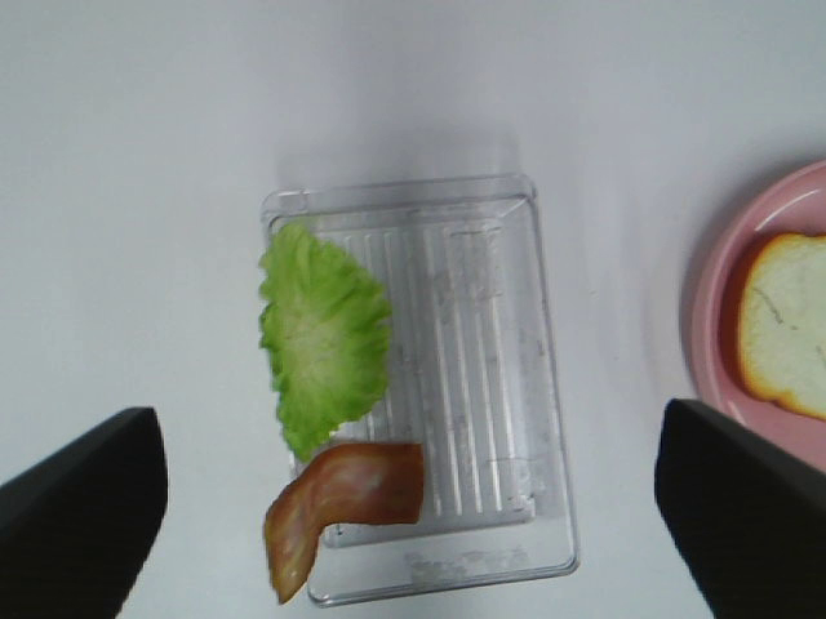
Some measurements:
How far should the end effector advance along its axis to be level with the bread slice? Use a full sentence.
Answer: In the gripper's forward direction, the gap from the tips to the bread slice measures 21.2 cm.
Tell me which way, left or right, the TCP should go for the brown bacon strip. Use a full sentence.
Answer: With the gripper as reference, the brown bacon strip sits to the left.
In the direction the gripper is pointing, how far off is the brown bacon strip? Use a full sentence.
Answer: The gripper's remaining advance to be level with the brown bacon strip is 18.0 cm.
Along the gripper's forward direction, how far do the fingertips have left to the plate at [793, 205]? Use a full sentence.
Answer: The along-axis distance from the fingertips to the plate at [793, 205] works out to 24.9 cm.
How far left/right must the TCP travel to sit in line with the plate at [793, 205]? Use a full sentence.
Answer: The lateral offset of the plate at [793, 205] from the gripper fingertips is 21.9 cm right.
vertical offset of the brown bacon strip from the tool axis in the gripper's frame? Use a full sentence.
Answer: For the arm to point straight at the brown bacon strip, its up/down shift in the gripper's own frame is 15.0 cm down.
Is the bread slice leftward or rightward of the gripper? Use a full sentence.
Answer: For alignment with the bread slice, the direction of travel is right.
